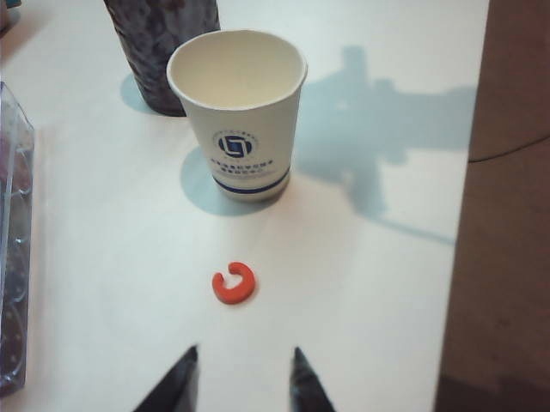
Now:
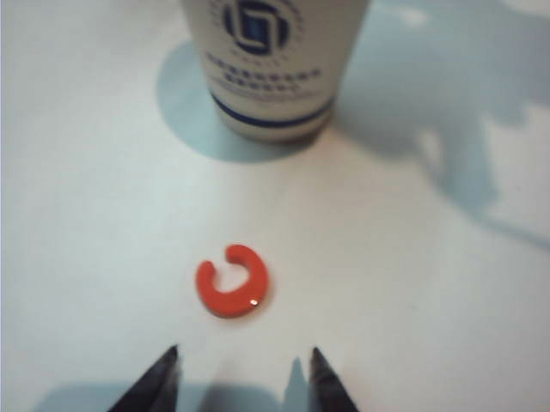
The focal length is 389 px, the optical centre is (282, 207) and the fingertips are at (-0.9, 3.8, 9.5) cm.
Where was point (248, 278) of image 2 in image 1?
[243, 280]
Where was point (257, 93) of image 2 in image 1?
[239, 175]
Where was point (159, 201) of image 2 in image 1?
[187, 242]
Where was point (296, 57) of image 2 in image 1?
[258, 156]
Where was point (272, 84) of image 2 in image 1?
[247, 170]
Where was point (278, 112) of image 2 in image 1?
[253, 184]
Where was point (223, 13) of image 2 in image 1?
[218, 141]
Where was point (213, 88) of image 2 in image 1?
[215, 175]
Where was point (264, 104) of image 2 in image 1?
[244, 181]
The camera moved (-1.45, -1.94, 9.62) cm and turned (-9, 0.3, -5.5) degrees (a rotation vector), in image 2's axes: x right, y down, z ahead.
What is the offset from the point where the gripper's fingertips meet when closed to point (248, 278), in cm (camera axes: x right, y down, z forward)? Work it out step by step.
In image 1: (243, 280)
Lens distortion: small
With the camera's turn undone = (243, 280) rotated by (9, -0.3, 5.5) degrees = (238, 214)
Shift in y = 214 − 278 = -64 px
Pixels from centre = 214 − 207 = 7 px
Depth = (focal length × move down − pixels from centre × move ahead) / shift = (389 × (-1.94) − 7 × 9.62) / (-64) = (-754.66 − 67.34) / (-64) = -822 / (-64) = 12.8 cm
Right of the camera = (x − centre x) × depth / focal length = (248 − 282) × 12.8 / 389 = -1.1 cm
Down from the camera = (y − centre y) × depth / focal length = (278 − 207) × 12.8 / 389 = 2.3 cm
From the fingertips = (right, down, depth) − fingertips = (-1.1, 2.3, 12.8) − (-0.9, 3.8, 9.5) = (-0.2, -1.5, 3.3) cm
Would the fingertips close on that exact spot? no
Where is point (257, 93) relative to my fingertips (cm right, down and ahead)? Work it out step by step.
In image 1: (239, 175)
Lens distortion: small
With the camera's turn undone = (239, 175) rotated by (9, -0.3, 5.5) degrees = (242, 108)
Shift in x = 242 − 257 = -15 px
Pixels from centre = 242 − 282 = -40 px
Depth = (focal length × move right − pixels from centre × move ahead) / shift = (389 × (-1.45) − (-40) × 9.62) / (-15) = (-564.05 − (-384.8)) / (-15) = -179.25 / (-15) = 11.9 cm
Right of the camera = (x − centre x) × depth / focal length = (257 − 282) × 11.9 / 389 = -0.8 cm
Down from the camera = (y − centre y) × depth / focal length = (93 − 207) × 11.9 / 389 = -3.5 cm
From the fingertips = (right, down, depth) − fingertips = (-0.8, -3.5, 11.9) − (-0.9, 3.8, 9.5) = (0.1, -7.3, 2.4) cm
Would the fingertips close on that exact spot? no
